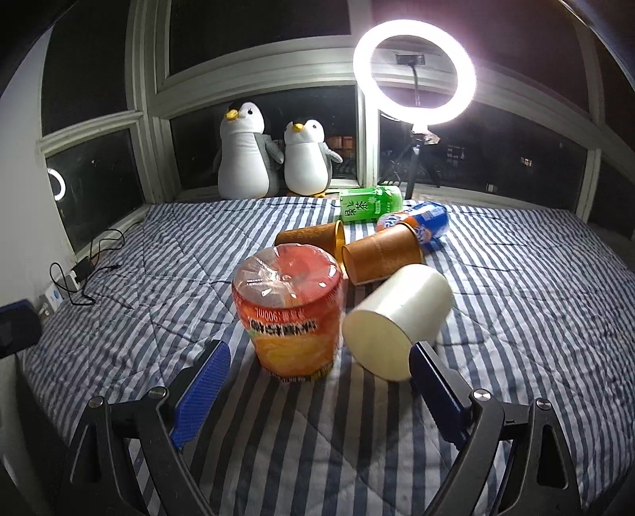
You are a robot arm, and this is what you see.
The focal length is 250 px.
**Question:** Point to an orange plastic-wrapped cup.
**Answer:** (x=292, y=310)

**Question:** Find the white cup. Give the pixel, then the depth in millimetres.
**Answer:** (x=397, y=318), 174 mm

